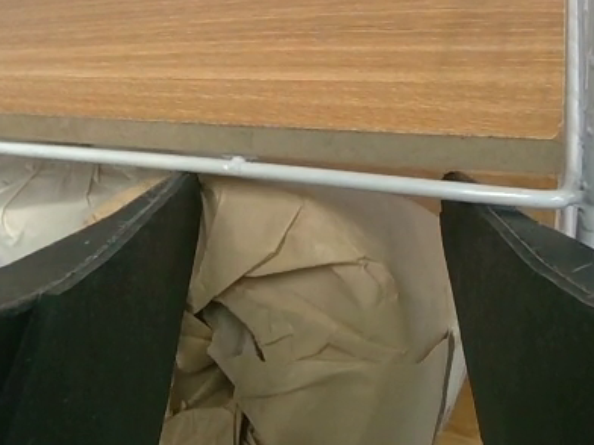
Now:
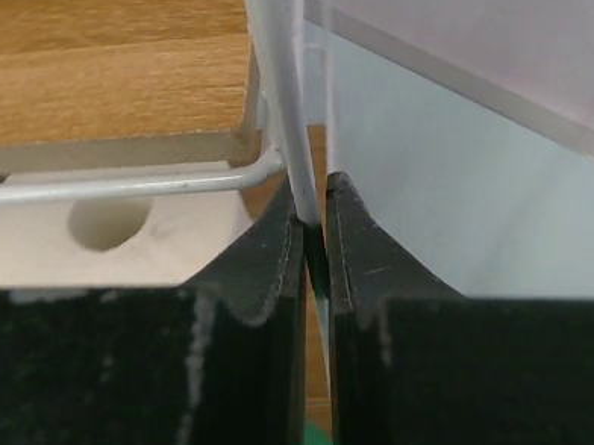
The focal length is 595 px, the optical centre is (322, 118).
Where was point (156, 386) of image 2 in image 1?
on the gripper
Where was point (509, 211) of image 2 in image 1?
out of view
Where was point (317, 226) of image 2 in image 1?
on the gripper
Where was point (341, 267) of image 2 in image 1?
on the gripper
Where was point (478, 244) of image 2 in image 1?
out of view
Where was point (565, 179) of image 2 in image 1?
out of view
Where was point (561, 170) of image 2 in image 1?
out of view
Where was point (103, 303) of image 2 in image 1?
on the gripper
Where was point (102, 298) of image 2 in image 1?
on the gripper
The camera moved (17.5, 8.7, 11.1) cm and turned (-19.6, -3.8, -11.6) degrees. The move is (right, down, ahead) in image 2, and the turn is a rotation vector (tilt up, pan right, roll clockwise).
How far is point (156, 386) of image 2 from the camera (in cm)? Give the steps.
Match in image 1: it moves with the camera, so can't triangulate
Depth by eye ≈ 3.1 cm
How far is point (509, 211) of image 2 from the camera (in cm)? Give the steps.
Match in image 1: out of view, so can't triangulate
Depth by eye ≈ 35.9 cm
